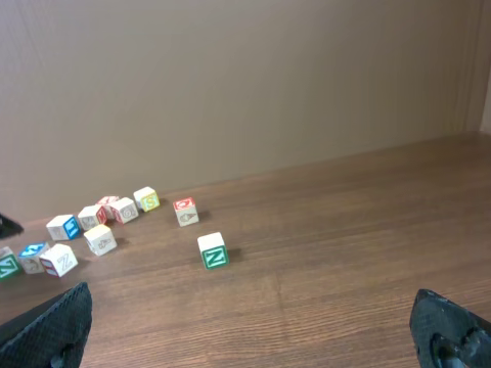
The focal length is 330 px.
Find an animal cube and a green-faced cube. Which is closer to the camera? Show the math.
Animal cube: pixel (210, 241), depth ≈ 40.8 cm
Green-faced cube: pixel (5, 267), depth ≈ 45.9 cm
Comparison: 40.8 < 45.9
Closer: animal cube
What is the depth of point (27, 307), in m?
0.397
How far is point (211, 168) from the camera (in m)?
0.629
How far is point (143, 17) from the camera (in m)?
0.508
